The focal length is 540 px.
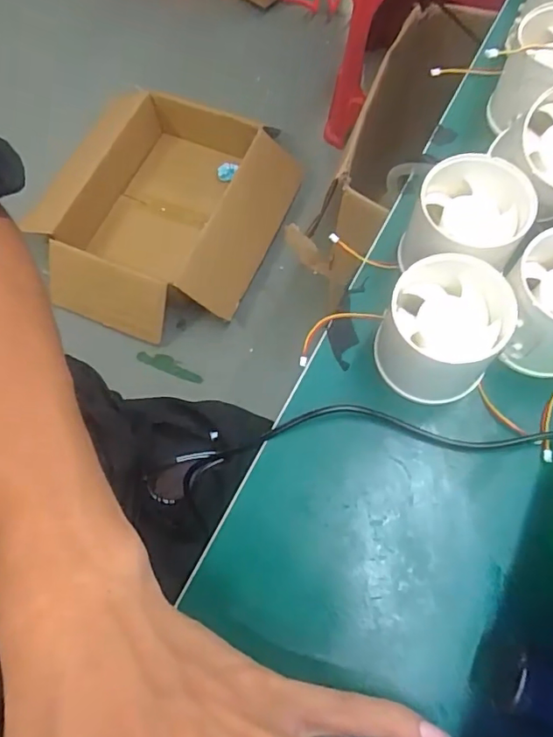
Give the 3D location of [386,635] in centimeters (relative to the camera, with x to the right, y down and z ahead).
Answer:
(4.7, 11.3, 22.9)

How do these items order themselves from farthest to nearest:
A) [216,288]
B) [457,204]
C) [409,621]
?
[216,288] → [457,204] → [409,621]

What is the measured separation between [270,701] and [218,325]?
89.9cm

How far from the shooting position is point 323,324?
11.12 inches

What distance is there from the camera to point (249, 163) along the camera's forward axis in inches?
44.49

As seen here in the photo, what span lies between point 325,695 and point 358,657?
32 millimetres

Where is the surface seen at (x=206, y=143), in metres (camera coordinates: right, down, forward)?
(-0.159, -0.513, 1.219)

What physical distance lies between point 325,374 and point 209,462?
0.189 metres

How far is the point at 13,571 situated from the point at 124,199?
1144mm

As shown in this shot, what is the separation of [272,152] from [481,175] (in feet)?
3.098

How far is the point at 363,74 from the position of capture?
108.0cm

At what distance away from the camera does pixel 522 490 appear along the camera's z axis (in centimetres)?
24.8

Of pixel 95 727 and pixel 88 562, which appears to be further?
pixel 88 562

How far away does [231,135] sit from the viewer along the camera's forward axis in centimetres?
116.9

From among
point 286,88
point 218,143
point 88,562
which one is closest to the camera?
point 88,562

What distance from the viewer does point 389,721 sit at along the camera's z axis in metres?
0.196

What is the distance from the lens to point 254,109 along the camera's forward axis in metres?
1.488

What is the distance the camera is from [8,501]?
0.201 metres

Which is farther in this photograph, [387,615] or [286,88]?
[286,88]

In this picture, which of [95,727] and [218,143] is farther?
[218,143]

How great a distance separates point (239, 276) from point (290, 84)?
70.2cm

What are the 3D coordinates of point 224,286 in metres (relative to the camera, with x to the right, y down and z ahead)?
(-0.102, -0.162, 1.056)

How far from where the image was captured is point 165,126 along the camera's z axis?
123.7 centimetres
